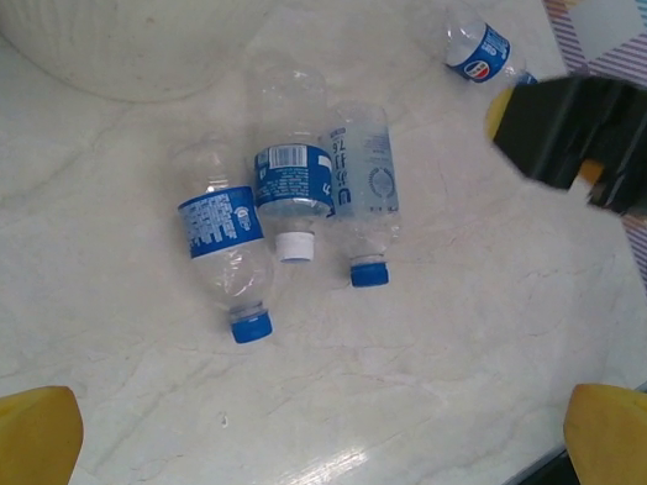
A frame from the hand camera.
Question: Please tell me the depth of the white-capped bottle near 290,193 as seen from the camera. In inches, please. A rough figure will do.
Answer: roughly 15 in

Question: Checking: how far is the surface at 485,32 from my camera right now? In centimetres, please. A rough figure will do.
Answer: roughly 52 cm

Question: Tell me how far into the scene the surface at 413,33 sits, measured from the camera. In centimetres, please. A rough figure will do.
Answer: roughly 55 cm

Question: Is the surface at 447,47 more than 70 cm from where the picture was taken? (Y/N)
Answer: N

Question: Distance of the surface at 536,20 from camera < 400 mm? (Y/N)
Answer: N

